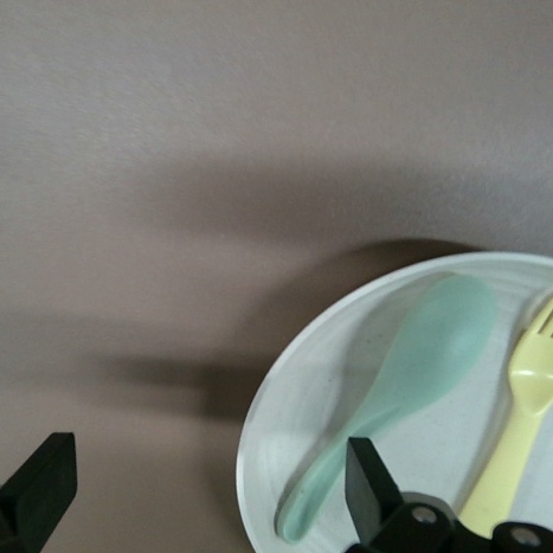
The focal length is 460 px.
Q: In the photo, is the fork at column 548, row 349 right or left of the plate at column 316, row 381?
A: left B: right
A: B
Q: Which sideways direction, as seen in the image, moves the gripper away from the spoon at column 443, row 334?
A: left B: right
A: A
